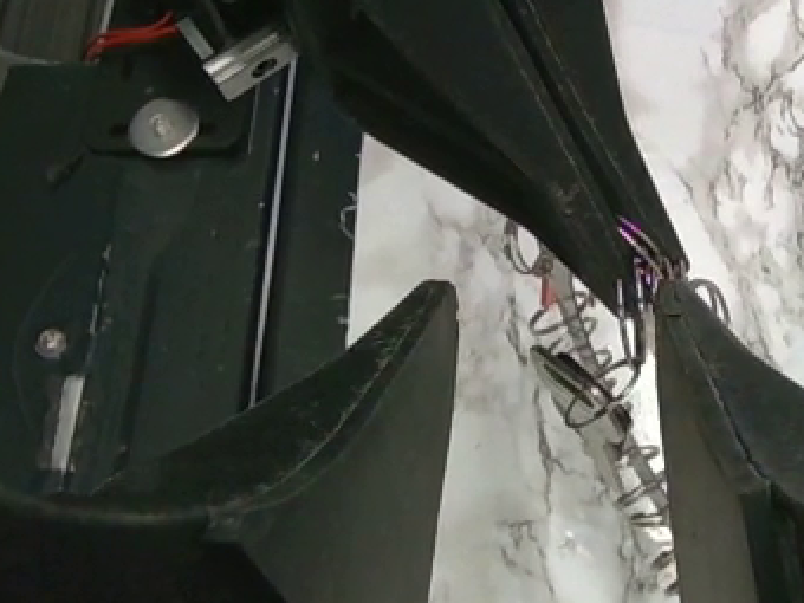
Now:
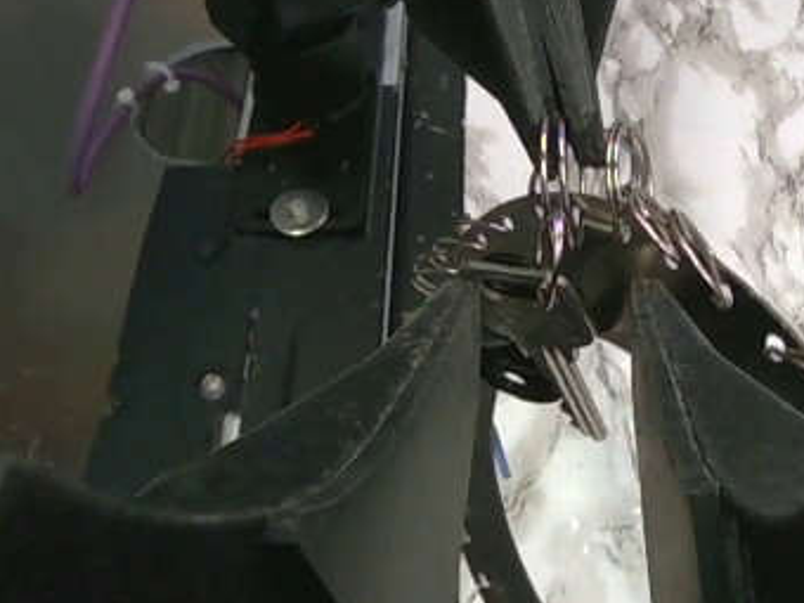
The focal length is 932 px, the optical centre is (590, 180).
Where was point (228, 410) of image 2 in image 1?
[69, 372]
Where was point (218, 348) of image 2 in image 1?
[61, 296]
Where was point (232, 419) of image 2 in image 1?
[75, 383]
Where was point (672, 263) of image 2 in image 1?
moved
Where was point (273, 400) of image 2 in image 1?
[125, 359]
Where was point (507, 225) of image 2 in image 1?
moved
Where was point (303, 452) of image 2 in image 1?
on the gripper
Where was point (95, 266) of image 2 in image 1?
out of view
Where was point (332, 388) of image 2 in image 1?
on the gripper
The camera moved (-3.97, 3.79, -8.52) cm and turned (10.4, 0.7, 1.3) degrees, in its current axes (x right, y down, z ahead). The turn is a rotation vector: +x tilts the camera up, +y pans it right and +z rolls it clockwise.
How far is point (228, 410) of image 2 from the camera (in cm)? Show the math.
In image 1: (69, 372)
Lens distortion: small
Corrected for the turn = (69, 372) rotated by (-10.4, -0.7, -1.3) degrees = (30, 573)
Shift in x = 30 − 228 = -198 px
Pixels from centre = 30 − 590 = -560 px
Depth = (focal length × move right − pixels from centre × move ahead) ÷ shift = (932 × (-3.97) − (-560) × (-8.52)) ÷ (-198) = (-3700.04 − 4771.2) ÷ (-198) = -8471.24 ÷ (-198) = 42.8 cm
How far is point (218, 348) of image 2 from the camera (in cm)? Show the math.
In image 1: (61, 296)
Lens distortion: small
Corrected for the turn = (61, 296) rotated by (-10.4, -0.7, -1.3) degrees = (28, 488)
Shift in x = 28 − 218 = -190 px
Pixels from centre = 28 − 590 = -562 px
Depth = (focal length × move right − pixels from centre × move ahead) ÷ shift = (932 × (-3.97) − (-562) × (-8.52)) ÷ (-190) = (-3700.04 − 4788.24) ÷ (-190) = -8488.28 ÷ (-190) = 44.7 cm
